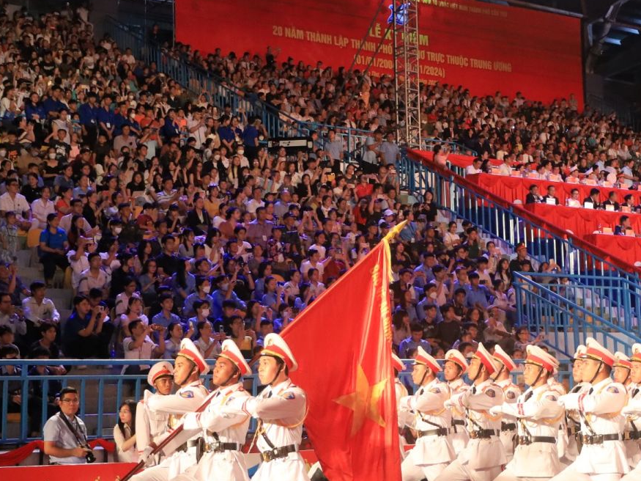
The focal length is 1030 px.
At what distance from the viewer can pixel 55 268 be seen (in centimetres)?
1388

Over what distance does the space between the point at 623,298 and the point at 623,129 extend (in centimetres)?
1455

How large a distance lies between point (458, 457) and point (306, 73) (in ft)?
58.3

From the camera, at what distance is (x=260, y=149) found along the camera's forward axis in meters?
19.5

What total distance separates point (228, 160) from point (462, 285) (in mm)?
4816

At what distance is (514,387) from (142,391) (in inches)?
156

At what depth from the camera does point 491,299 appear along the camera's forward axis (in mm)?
16317

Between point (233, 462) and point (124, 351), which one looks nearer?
point (233, 462)

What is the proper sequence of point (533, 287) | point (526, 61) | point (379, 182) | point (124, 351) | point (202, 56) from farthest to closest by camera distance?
1. point (526, 61)
2. point (202, 56)
3. point (379, 182)
4. point (533, 287)
5. point (124, 351)

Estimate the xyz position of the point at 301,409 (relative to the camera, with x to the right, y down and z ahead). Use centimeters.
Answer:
(-13, 117, 709)

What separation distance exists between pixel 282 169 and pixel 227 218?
2.85 metres

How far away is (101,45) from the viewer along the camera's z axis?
22.7 m

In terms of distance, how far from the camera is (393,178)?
802 inches

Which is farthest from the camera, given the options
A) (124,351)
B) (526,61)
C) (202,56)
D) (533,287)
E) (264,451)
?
(526,61)

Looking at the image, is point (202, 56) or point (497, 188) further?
point (202, 56)

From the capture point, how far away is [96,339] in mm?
11839

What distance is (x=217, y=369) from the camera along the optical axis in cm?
720

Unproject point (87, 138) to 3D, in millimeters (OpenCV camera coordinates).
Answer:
(-3659, -1576, 16888)

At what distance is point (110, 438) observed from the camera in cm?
1105

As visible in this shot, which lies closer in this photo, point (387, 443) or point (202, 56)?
point (387, 443)

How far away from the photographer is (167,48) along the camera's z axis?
2545cm

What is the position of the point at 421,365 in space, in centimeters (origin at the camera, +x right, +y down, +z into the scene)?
(95, 117, 954)

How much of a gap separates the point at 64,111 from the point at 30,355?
7032 millimetres
